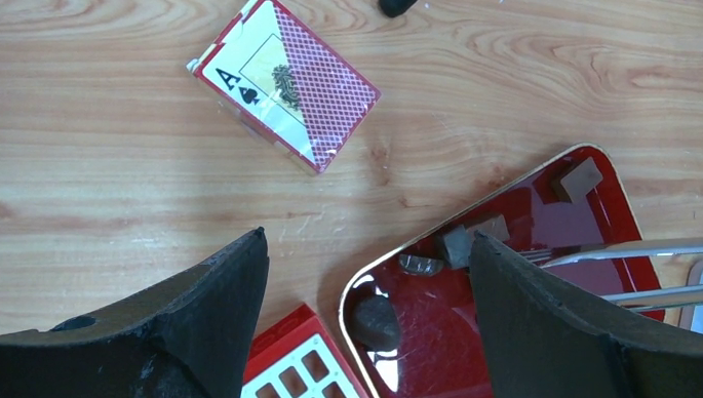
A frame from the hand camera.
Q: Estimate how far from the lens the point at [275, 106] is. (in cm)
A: 25.4 centimeters
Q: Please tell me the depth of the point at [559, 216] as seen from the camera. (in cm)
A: 32.9 centimeters
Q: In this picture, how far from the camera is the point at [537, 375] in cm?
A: 9.0 centimeters
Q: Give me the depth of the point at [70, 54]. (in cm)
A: 24.3 centimeters
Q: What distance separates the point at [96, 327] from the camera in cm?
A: 7.2 centimeters
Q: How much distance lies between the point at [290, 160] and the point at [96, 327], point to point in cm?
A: 20.9 centimeters
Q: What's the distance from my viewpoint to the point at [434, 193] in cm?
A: 30.4 centimeters
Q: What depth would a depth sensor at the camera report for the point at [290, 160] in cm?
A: 27.6 centimeters
